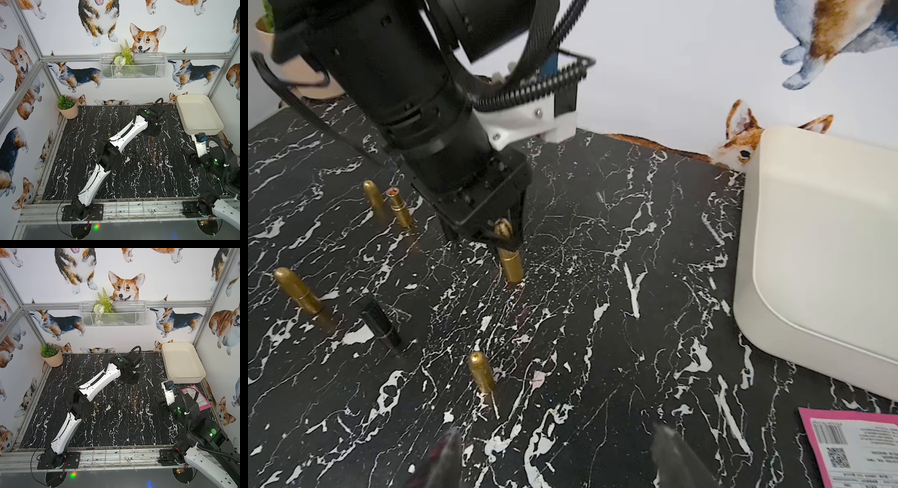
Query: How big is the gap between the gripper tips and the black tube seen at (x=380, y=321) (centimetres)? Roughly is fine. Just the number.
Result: 32
